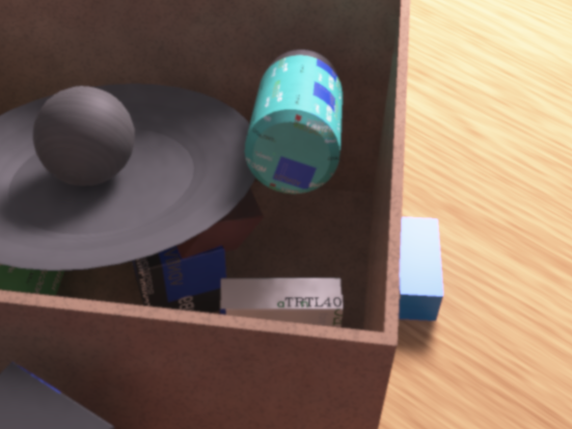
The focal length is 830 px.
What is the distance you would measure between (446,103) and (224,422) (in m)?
0.471

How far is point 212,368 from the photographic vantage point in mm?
444

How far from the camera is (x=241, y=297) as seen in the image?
1.941 feet

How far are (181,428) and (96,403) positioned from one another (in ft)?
0.175

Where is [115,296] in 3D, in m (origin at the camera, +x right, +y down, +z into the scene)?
(-0.140, 0.067, 0.682)

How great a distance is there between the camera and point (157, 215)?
54.3 cm

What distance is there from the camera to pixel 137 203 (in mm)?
555

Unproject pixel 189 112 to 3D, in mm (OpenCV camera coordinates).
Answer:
(-73, -77, 630)

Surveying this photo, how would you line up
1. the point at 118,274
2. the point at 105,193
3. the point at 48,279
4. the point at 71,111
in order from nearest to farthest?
the point at 71,111 < the point at 105,193 < the point at 48,279 < the point at 118,274

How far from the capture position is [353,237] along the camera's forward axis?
2.383ft

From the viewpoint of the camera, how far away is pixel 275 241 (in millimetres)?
722

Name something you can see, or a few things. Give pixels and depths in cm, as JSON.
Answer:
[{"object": "ball", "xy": [83, 136], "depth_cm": 52.9}, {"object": "jar", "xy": [296, 124], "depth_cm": 51.7}, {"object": "block", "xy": [419, 270], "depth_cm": 66.3}]

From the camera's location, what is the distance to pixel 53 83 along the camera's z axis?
2.309 ft

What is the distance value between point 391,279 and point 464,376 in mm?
246

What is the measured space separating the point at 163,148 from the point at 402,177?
20.5 cm

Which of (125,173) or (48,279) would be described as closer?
(125,173)

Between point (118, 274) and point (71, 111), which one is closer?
point (71, 111)

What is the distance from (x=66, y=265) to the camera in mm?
489
